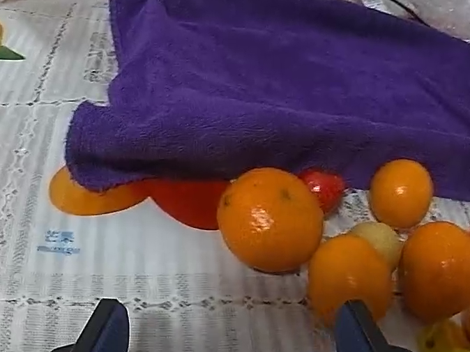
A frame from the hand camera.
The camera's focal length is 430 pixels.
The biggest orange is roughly 1.6 inches across.
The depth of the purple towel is 10.9 inches.
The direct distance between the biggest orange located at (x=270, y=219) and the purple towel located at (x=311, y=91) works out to 5.9 inches.
